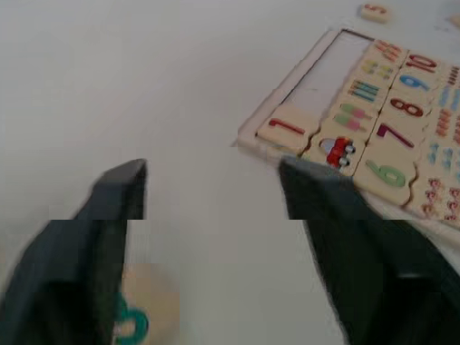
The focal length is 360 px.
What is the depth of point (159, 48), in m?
0.27
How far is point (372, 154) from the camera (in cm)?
19.9
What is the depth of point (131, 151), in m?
0.19
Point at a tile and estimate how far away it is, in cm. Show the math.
Pixel: (289, 128)
Opposite edges: (269, 118), (310, 137)
Apparent size = sqrt((310 - 269)^2 + (137 - 118)^2) = 45 px
True size: about 2.6 cm
Distance = focal length * true size / apparent size = 360 * 2.6 / 45 = 20.8 cm
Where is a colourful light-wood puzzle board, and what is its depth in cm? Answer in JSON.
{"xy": [372, 109], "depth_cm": 23.0}
